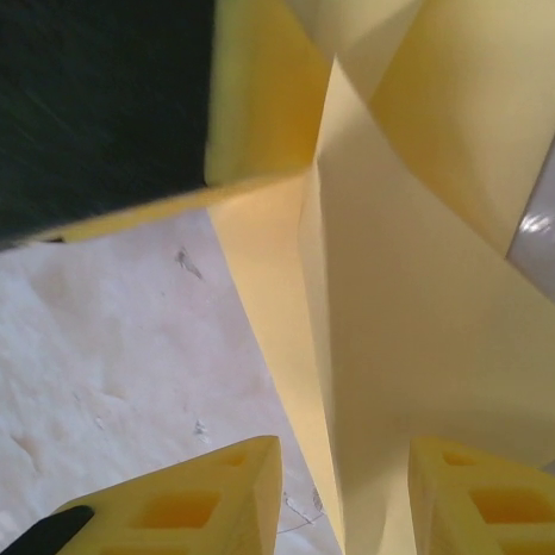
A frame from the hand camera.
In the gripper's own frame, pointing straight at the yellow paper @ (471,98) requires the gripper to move up.
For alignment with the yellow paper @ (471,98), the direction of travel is right.
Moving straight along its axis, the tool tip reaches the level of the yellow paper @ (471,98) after 0.04 m.
